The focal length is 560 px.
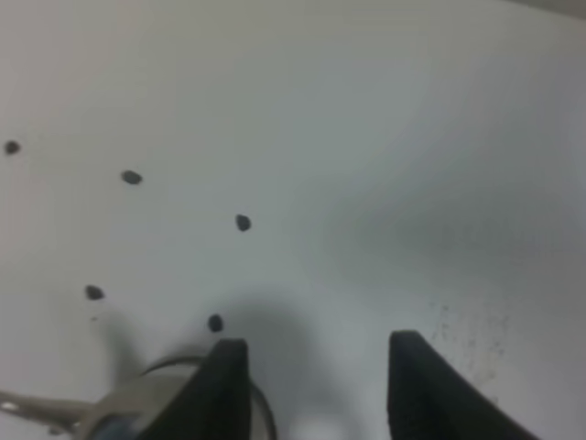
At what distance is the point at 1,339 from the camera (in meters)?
0.317

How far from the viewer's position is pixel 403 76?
0.380 metres

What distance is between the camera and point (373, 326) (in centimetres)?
33.0

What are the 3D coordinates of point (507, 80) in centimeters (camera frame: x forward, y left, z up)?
(38.3, -14.4, 9.6)

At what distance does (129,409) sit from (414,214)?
208 mm

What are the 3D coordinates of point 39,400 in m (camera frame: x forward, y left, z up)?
(0.309, 0.140, -0.098)

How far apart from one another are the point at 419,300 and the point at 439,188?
74 millimetres

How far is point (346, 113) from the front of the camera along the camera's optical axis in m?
0.370

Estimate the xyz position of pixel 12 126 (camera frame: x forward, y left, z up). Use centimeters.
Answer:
(35.5, 17.8, 6.0)

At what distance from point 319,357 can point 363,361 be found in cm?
2.6

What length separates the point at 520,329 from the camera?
0.336 metres

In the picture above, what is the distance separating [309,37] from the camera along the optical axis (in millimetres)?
385

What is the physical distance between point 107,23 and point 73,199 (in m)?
0.126

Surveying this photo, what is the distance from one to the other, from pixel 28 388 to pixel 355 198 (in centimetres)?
21.8

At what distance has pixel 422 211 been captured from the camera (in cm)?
35.3

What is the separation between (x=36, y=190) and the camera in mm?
343

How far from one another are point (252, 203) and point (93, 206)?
96 millimetres

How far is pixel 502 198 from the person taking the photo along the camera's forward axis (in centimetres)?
35.8
